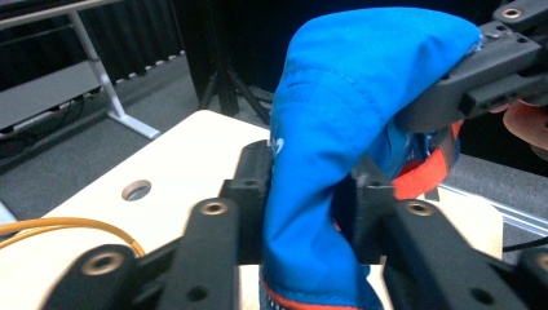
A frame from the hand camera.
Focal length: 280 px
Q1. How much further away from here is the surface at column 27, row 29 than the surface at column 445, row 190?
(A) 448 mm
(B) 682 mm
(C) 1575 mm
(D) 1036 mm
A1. D

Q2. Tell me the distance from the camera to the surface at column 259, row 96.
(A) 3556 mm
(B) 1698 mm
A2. B

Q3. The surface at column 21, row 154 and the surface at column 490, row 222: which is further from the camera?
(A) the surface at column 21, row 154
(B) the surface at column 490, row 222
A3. A

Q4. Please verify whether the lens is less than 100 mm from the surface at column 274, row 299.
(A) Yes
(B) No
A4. A

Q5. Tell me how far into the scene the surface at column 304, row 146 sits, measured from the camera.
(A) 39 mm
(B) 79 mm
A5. B

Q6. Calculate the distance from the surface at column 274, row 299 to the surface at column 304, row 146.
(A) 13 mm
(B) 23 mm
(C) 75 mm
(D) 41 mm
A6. D

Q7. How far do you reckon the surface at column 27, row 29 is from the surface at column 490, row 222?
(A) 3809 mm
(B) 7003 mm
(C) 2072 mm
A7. C

